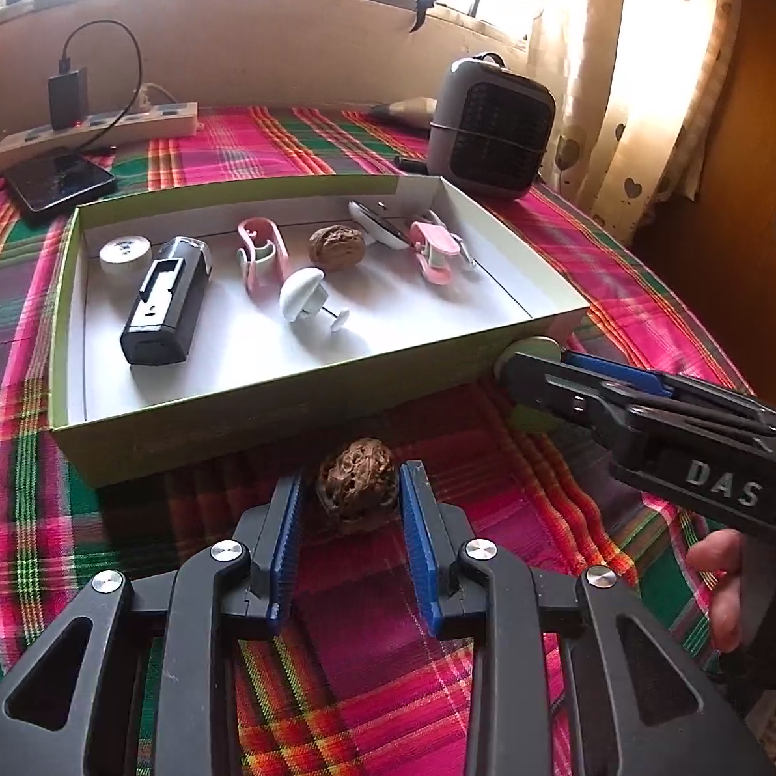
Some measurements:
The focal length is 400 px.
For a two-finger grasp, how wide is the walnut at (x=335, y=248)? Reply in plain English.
The walnut at (x=335, y=248): about 1.2 inches.
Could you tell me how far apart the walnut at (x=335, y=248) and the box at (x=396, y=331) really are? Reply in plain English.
Approximately 2.1 inches.
